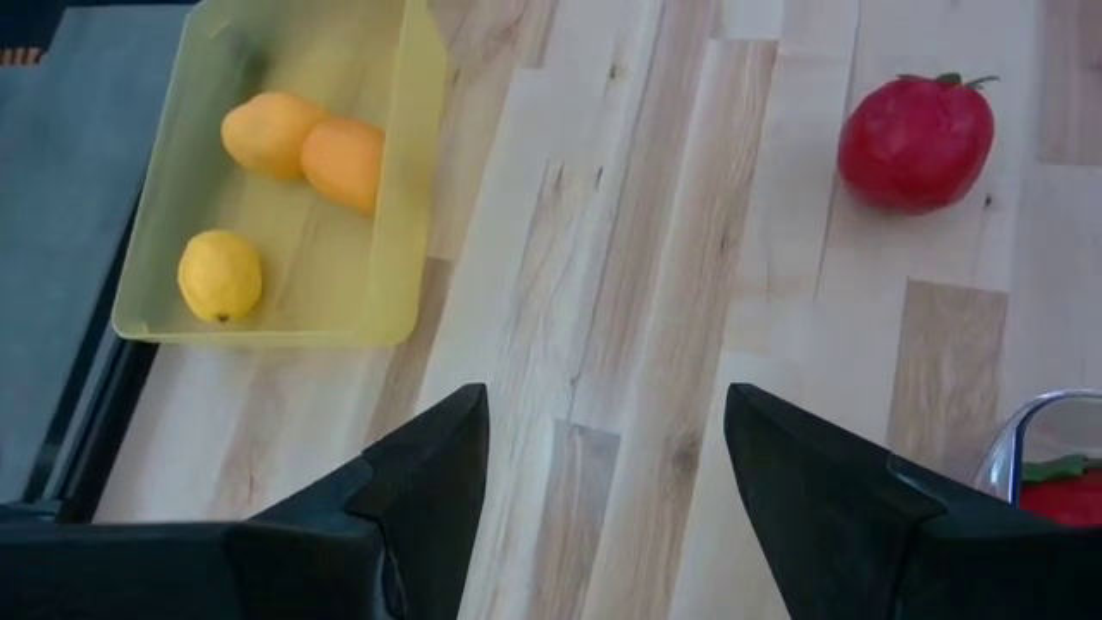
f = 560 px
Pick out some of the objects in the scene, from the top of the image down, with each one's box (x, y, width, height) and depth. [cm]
1. yellow plastic bin: [114, 0, 332, 346]; 39.5 cm
2. red tomato: [839, 74, 158, 141]; 25.2 cm
3. orange fruit: [220, 91, 107, 90]; 37.8 cm
4. orange fruit: [301, 117, 83, 98]; 35.2 cm
5. yellow lemon: [177, 229, 86, 93]; 37.3 cm
6. clear container: [973, 389, 129, 116]; 26.2 cm

